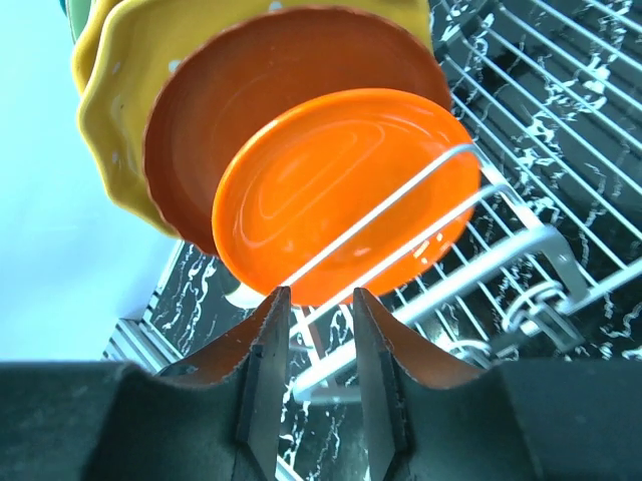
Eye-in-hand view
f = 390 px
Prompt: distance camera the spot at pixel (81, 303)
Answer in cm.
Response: 70.8cm

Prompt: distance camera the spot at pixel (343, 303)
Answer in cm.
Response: 21.4cm

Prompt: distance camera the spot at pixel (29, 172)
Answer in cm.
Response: 58.5cm

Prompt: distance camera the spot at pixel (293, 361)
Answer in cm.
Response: 50.5cm

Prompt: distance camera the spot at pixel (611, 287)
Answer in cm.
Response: 27.9cm

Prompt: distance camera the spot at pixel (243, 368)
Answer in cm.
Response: 7.4cm

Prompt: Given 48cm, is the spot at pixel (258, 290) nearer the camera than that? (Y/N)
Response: Y

